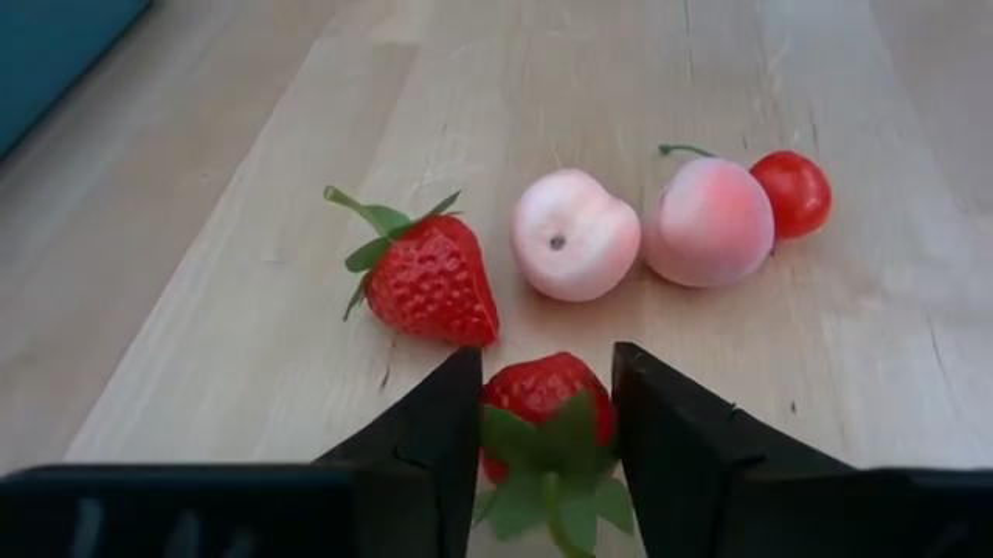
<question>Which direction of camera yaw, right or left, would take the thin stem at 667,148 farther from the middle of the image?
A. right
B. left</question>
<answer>B.</answer>
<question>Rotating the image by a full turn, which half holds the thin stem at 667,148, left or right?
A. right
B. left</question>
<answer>A.</answer>
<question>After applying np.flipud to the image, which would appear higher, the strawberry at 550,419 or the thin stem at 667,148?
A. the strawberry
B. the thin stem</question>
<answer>A.</answer>
